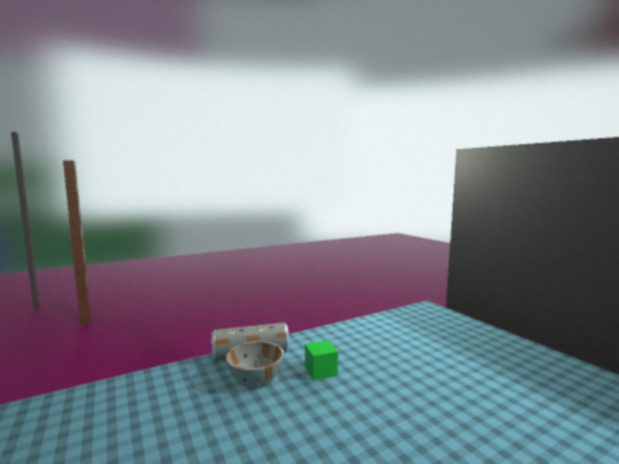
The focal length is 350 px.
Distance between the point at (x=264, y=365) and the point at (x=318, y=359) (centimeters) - 10.0 centimetres
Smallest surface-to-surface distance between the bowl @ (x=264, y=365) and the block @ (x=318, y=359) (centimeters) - 4.0 centimetres
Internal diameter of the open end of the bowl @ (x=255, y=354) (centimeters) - 8.4 centimetres
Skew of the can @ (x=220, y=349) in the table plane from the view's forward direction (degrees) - 75°
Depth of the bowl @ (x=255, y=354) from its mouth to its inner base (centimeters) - 3.4 centimetres
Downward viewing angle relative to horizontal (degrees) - 9°
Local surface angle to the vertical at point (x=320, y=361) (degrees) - 1°
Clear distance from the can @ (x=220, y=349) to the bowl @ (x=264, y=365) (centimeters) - 0.8 centimetres
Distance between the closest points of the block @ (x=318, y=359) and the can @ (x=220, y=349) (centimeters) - 4.4 centimetres
